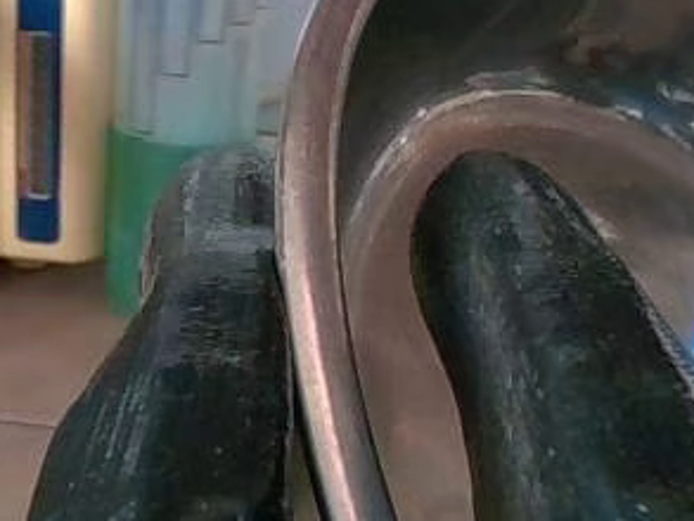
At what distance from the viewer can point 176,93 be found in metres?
0.351

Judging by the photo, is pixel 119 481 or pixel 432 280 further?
pixel 432 280

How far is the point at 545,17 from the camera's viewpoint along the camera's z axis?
0.551ft

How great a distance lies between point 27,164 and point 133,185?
0.143ft

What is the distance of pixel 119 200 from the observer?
0.373m

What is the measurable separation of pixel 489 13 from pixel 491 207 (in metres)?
0.083

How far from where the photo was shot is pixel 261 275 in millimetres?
77

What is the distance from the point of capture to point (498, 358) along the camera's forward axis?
0.233 ft

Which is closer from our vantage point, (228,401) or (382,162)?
(228,401)

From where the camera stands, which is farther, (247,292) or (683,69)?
(683,69)

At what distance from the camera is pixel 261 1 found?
0.357 metres

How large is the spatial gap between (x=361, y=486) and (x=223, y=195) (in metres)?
0.032

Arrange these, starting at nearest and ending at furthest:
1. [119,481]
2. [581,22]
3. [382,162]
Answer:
[119,481], [382,162], [581,22]

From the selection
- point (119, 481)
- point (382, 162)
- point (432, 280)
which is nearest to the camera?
point (119, 481)

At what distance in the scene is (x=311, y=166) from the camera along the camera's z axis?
87 mm

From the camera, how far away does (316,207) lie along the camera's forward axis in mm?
84

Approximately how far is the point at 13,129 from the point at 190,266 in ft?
1.027

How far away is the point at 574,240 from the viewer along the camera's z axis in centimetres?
7.9

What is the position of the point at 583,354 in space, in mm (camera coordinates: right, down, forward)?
(16, 6, 67)

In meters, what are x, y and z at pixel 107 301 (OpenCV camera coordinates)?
(-0.099, 0.017, 0.396)

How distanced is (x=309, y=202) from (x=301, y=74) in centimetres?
1.9

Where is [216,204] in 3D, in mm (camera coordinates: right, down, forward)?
(-12, -5, 88)
